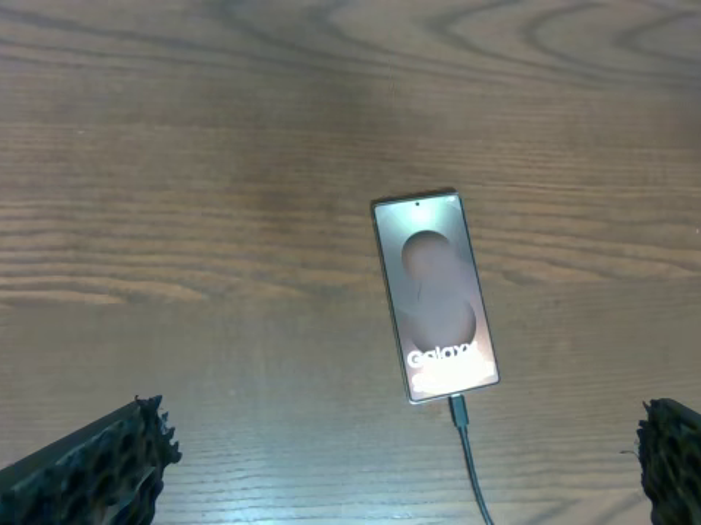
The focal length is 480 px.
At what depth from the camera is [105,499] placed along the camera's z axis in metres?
0.09

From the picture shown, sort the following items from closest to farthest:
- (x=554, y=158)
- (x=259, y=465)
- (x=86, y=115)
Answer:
(x=259, y=465), (x=86, y=115), (x=554, y=158)

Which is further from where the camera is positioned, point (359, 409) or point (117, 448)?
point (359, 409)

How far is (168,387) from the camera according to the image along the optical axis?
35.8 cm

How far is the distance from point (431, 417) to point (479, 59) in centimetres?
32.5

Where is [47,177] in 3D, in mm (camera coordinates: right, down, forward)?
(-228, -65, 378)

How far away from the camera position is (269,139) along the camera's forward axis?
0.40 meters

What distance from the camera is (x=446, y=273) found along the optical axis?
383mm

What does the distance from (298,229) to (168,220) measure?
9.9 cm

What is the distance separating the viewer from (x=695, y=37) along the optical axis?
0.47 m

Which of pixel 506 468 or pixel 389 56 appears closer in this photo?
pixel 506 468

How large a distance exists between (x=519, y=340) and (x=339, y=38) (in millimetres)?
307

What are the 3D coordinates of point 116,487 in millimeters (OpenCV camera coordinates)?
(-42, 41, 89)

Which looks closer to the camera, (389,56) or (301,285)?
(301,285)

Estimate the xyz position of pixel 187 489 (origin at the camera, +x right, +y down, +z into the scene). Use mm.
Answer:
(-115, 162, 347)

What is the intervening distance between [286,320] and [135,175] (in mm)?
163

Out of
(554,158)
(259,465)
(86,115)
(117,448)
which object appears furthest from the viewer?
(554,158)

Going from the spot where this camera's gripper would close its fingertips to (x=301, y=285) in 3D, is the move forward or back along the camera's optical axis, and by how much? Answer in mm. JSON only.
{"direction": "forward", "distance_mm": 285}

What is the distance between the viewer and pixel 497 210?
408mm

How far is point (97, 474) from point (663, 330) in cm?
45.7

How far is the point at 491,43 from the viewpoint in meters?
0.44

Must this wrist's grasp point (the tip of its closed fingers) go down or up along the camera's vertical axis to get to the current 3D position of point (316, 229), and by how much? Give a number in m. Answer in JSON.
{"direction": "up", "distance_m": 0.060}

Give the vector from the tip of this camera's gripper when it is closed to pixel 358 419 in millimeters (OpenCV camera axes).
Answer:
(-1, 87, 271)

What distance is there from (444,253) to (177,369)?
0.22 m

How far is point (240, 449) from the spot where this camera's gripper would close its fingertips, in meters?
0.29

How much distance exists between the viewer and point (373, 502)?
0.36 meters

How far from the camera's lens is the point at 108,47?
40.1cm
